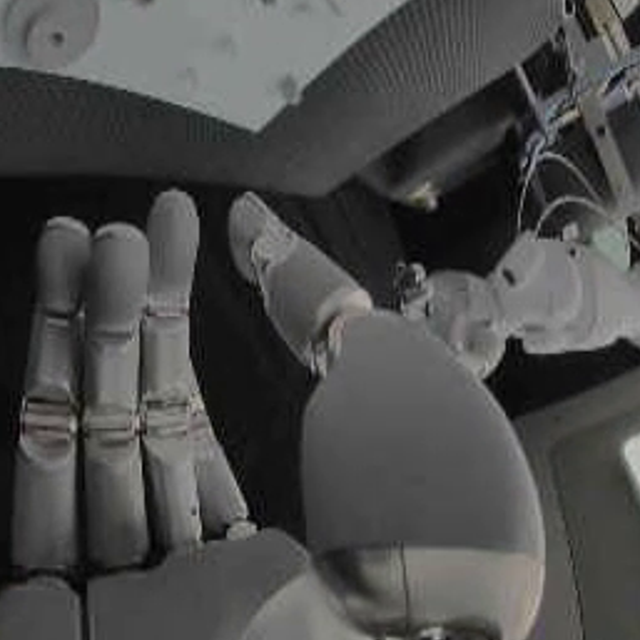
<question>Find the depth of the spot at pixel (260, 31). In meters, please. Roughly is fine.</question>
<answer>0.26 meters from the camera.</answer>
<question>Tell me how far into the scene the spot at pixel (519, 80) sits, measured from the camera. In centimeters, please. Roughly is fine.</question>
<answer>103 centimeters or so.</answer>
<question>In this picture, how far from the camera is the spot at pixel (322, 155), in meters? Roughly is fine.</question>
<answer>0.63 meters, roughly.</answer>
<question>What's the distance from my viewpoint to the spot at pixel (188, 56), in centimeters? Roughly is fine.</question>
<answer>I'd estimate 24 centimeters.</answer>
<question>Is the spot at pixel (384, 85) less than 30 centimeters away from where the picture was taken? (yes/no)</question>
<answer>No.</answer>
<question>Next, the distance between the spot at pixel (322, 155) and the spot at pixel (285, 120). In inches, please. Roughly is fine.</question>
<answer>approx 8 inches</answer>
